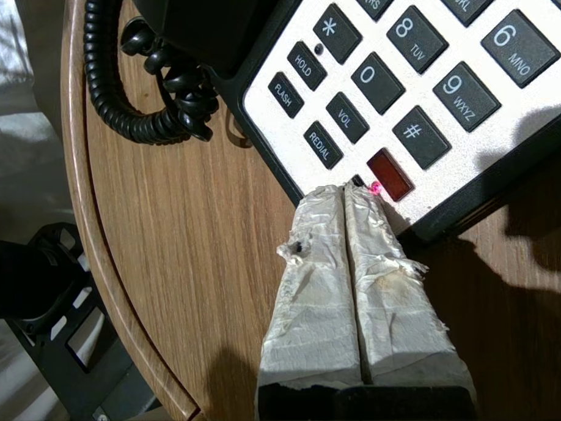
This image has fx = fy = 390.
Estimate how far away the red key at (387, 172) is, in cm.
12.2
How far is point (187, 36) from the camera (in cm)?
13.6
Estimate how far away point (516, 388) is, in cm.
14.0
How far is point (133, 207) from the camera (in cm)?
24.9
